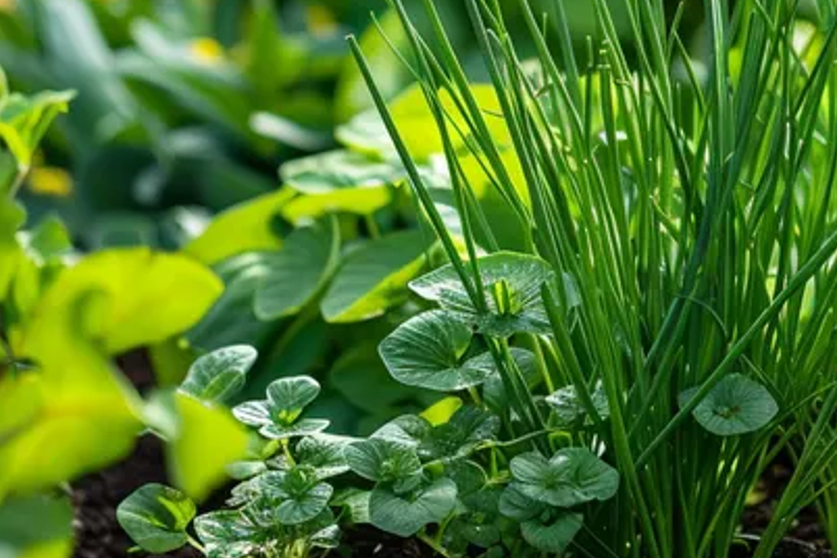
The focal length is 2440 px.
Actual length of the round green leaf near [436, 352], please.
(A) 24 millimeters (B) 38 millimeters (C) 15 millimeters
B
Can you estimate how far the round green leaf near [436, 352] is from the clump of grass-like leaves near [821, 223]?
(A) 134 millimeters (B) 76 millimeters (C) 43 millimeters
A
